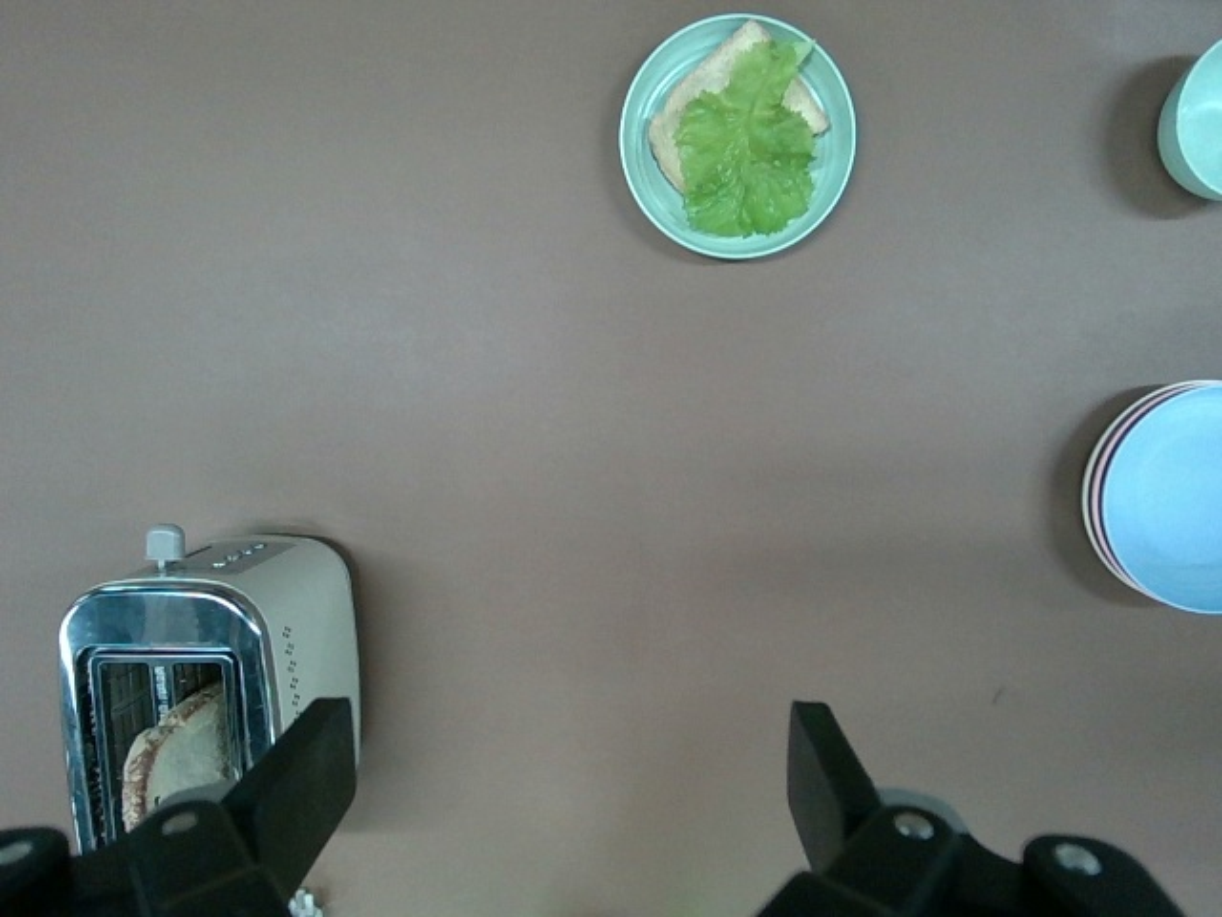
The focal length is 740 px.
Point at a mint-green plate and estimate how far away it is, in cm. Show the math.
Position in the image: (694, 42)
Opposite edges: (619, 136), (854, 136)
Span in pixels = 854 - 619 = 235 px
Actual span ≈ 19.7 cm
Depth = focal length · actual span / span in pixels = 740 · 19.7 / 235 = 62.0 cm
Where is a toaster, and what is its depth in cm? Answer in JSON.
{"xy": [235, 629], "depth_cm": 50.7}
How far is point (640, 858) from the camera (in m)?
0.710
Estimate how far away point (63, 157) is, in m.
0.642
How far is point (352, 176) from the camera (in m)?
0.643
